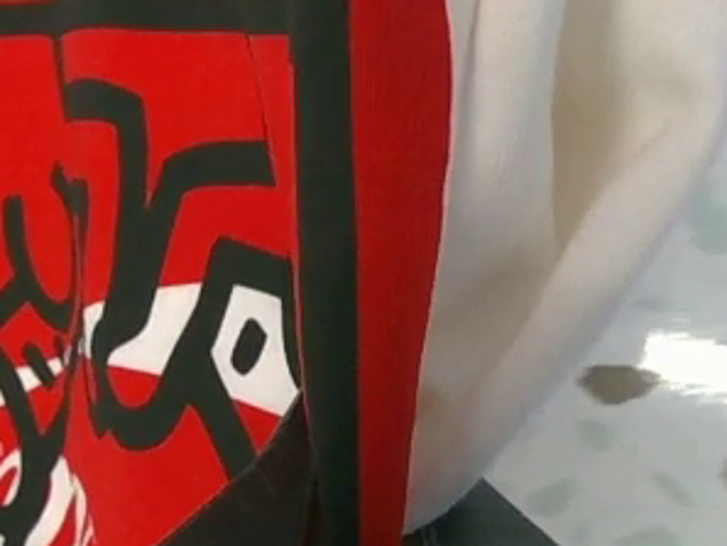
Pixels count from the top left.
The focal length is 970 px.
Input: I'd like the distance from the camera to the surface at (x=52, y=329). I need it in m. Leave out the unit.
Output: 0.251
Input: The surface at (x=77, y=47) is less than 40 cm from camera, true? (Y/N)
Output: Y
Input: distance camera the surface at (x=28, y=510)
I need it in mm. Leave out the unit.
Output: 263
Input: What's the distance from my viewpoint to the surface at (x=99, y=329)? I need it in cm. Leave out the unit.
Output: 24.4
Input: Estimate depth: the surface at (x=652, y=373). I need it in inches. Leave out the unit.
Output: 9.3
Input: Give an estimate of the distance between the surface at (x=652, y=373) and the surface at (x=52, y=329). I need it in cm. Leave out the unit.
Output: 15.3
